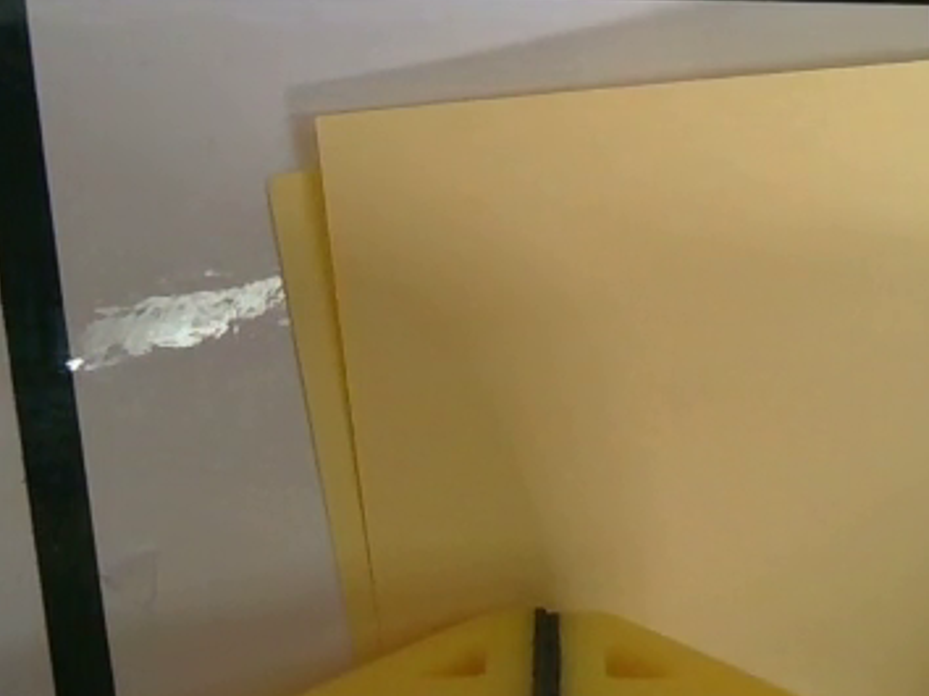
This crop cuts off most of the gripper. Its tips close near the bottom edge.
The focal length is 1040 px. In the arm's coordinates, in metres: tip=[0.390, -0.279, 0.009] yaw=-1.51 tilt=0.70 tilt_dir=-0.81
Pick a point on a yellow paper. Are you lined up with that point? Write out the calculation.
Yellow paper: at (736, 363)
Where the gripper would land, going straight down: (531, 653)
Error right in the picture ≈ 0.021 m
Error up in the picture ≈ 0.026 m
Picture right, in the arm's axes = (cos(yaw), sin(yaw)) = (cos(-1.51), sin(-1.51)) = (0.061, -0.998)
Picture up, in the arm's axes = (-sin(yaw), cos(yaw)) = (0.998, 0.061)
Move = error right * picture right + error up * picture up = 0.021 * (0.061, -0.998) + 0.026 * (0.998, 0.061) = (0.027, -0.019) m
Goal = tip + move = (0.390, -0.279) + (0.027, -0.019) = (0.417, -0.298) m
Distance to move = sqrt(0.027^2 + (-0.019)^2) = 0.033 m
Lined up (within 0.02 m)? 0.033 >= 0.02, so no
